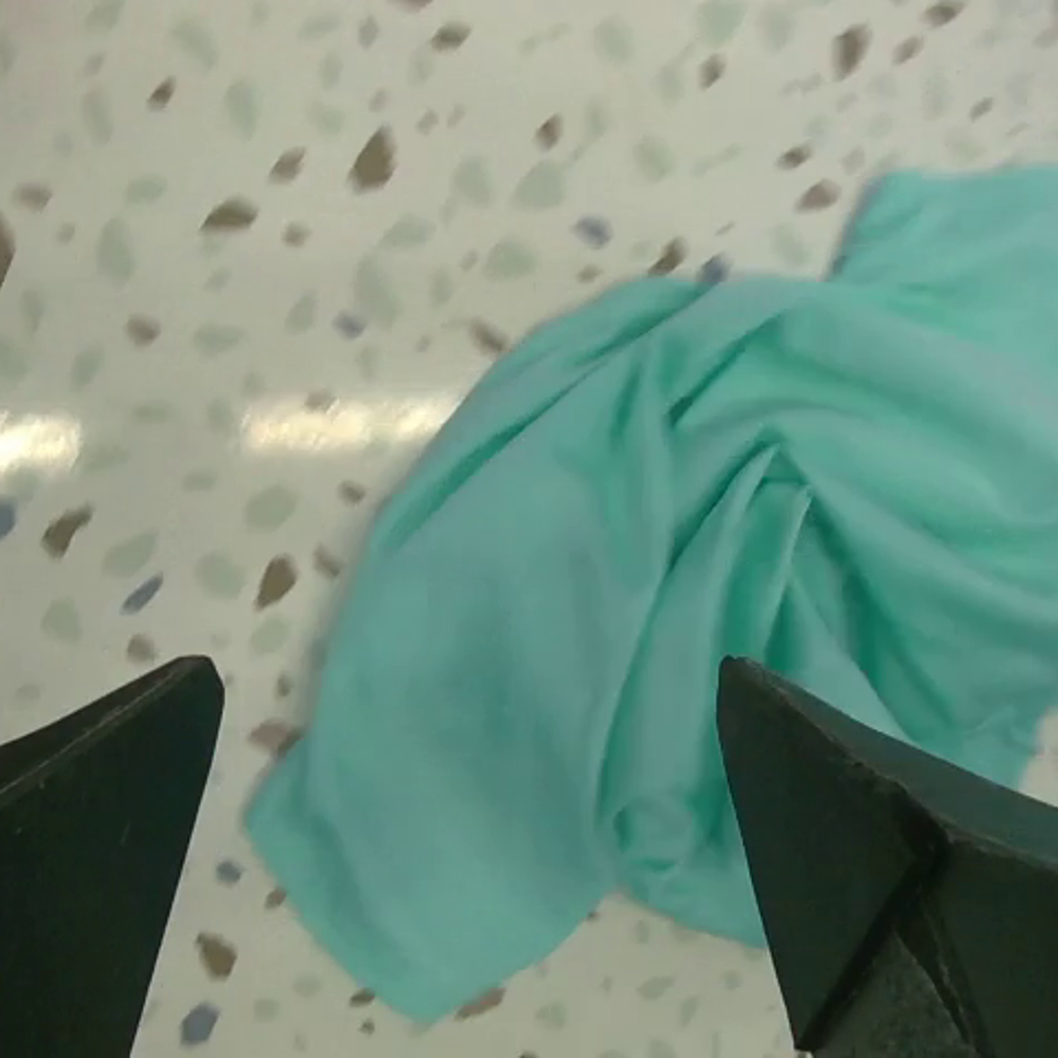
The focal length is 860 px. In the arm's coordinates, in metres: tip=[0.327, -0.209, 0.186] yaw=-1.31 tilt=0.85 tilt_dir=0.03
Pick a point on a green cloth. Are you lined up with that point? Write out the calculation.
Green cloth: at (858, 483)
Going straight down, the gripper lands at: (366, 595)
Offset right in the image ≈ 0.191 m
Offset up in the image ≈ 0.042 m
Image right, in the arm's axes = (cos(yaw), sin(yaw)) = (cos(-1.31), sin(-1.31)) = (0.258, -0.966)
Image up, in the arm's axes = (-sin(yaw), cos(yaw)) = (0.966, 0.258)
Move = offset right × image right + offset up × image up = 0.191 × (0.258, -0.966) + 0.042 × (0.966, 0.258) = (0.090, -0.174) m
New position = tip + move = (0.327, -0.209) + (0.090, -0.174) = (0.417, -0.383) m
Distance to move = √(0.090² + (-0.174)²) = 0.196 m
Lined up (within 0.02 m)? 0.196 ≥ 0.02, so no
